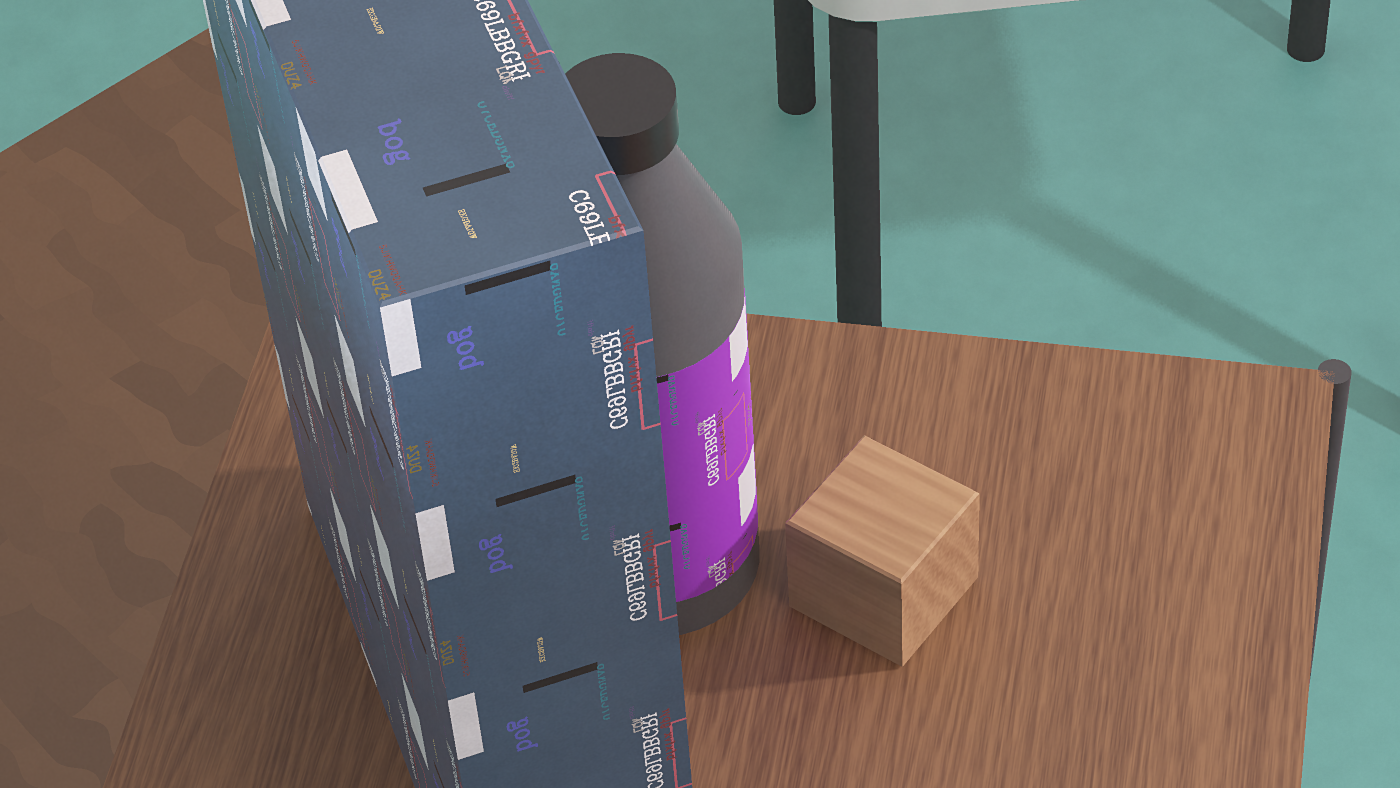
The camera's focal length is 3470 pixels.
From where the picture was taken, the surface at (334,678) is about 0.961 m away.
Measured in 3D, the distance from the surface at (1174,483) to the cube @ (883,550) is 0.107 m.
Ranking the surface at (540,0) and the cube @ (883,550) by depth, the farther comes out as the surface at (540,0).
The actual distance between the surface at (758,343) and the surface at (334,678) is close to 0.170 m.
In this image, the depth of the surface at (983,593) is roughly 0.970 m.
From the lens, the surface at (1160,579) is about 0.970 m away.
The surface at (540,0) lies at a distance from the surface at (1333,785) of about 0.908 m.
